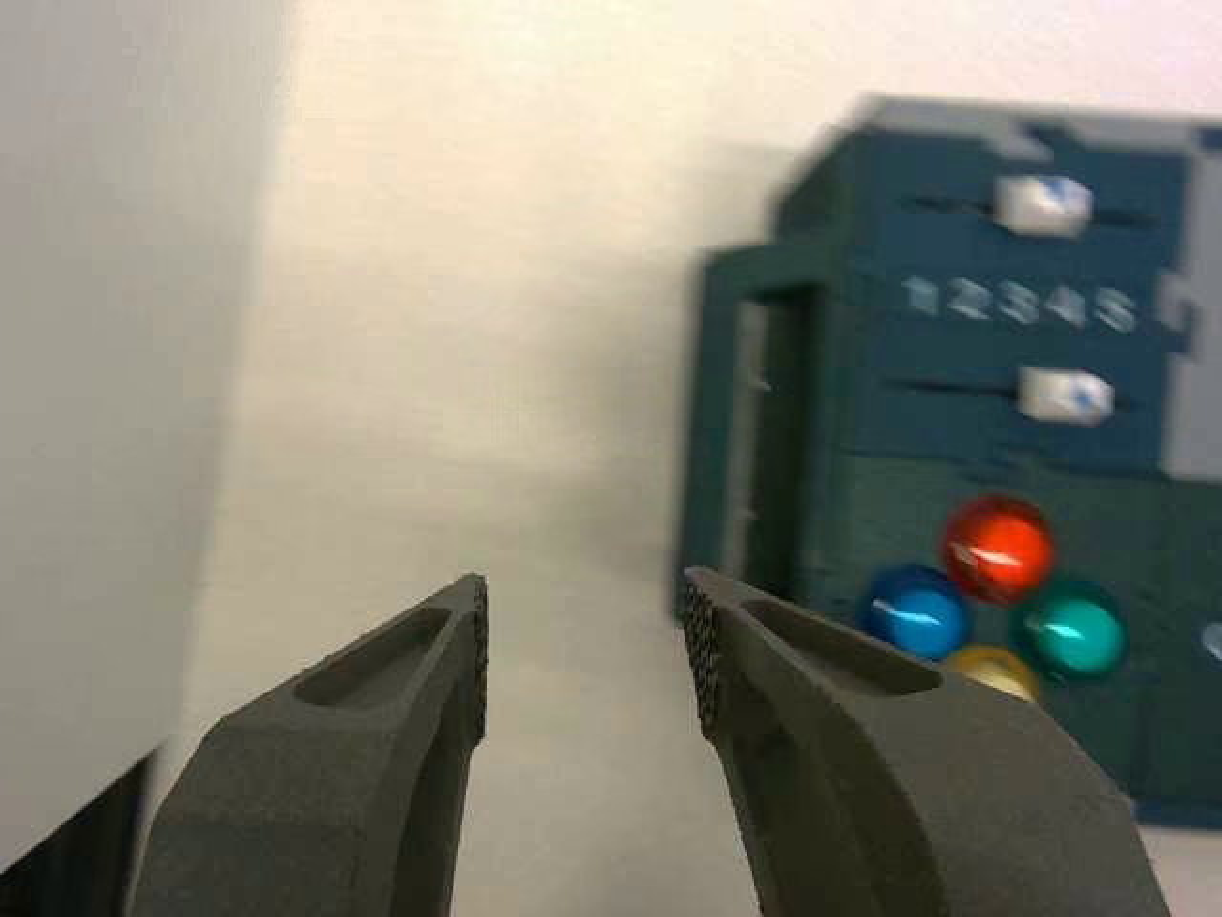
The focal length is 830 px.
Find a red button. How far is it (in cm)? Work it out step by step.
Position in the image: (997, 535)
Opposite edges: (949, 573), (1046, 524)
Apparent size = sqrt((1046 - 949)**2 + (573 - 524)**2) = 109 px
Physical size ~ 3.2 cm
Depth = focal length * physical size / apparent size = 830 * 3.2 / 109 = 24.4 cm
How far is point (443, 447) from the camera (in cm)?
34.1
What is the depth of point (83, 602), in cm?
27.5
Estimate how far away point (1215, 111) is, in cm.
33.3
